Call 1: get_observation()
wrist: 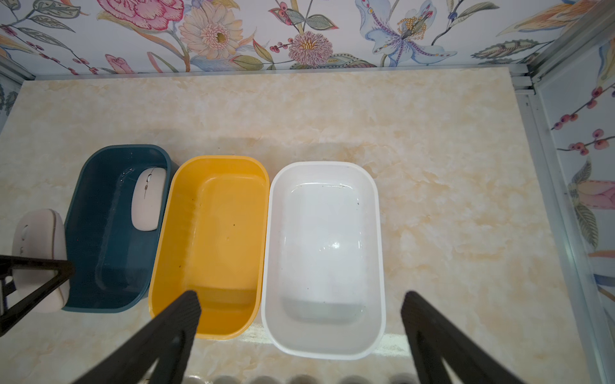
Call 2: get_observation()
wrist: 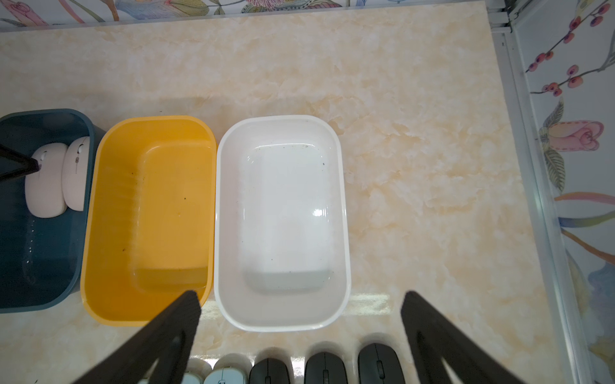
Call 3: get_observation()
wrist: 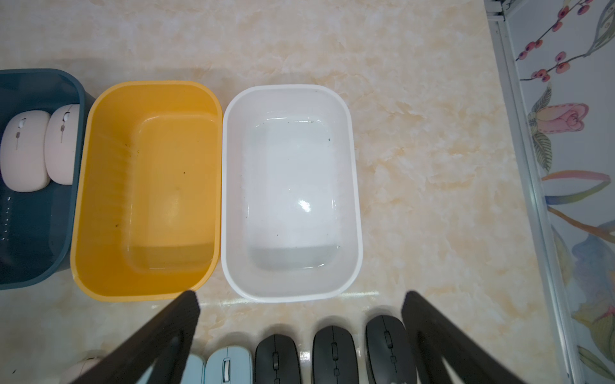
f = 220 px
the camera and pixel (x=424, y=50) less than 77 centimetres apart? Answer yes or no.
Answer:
Yes.
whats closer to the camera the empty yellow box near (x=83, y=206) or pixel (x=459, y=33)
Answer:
The empty yellow box near (x=83, y=206).
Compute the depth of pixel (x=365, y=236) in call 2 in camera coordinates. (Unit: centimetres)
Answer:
Approximately 32.4 centimetres.
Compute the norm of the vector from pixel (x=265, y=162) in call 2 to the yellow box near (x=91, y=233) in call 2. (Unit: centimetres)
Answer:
Approximately 23.7 centimetres.
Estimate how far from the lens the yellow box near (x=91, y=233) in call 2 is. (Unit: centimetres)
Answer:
Approximately 27.0 centimetres.
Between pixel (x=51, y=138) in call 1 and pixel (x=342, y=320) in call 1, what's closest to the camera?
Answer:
Pixel (x=342, y=320) in call 1.
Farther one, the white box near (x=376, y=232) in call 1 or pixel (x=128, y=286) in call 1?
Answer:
Pixel (x=128, y=286) in call 1.
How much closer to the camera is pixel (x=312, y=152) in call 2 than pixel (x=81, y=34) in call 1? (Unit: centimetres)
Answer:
9.3 centimetres.
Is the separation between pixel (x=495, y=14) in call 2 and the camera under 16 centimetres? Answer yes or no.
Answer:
No.
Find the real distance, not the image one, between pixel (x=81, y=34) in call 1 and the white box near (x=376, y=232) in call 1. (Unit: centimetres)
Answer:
Approximately 66.9 centimetres.
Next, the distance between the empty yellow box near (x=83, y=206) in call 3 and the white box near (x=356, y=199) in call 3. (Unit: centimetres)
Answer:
Approximately 31.7 centimetres.
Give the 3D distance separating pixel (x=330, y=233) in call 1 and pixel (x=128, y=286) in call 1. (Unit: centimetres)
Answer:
Approximately 36.2 centimetres.
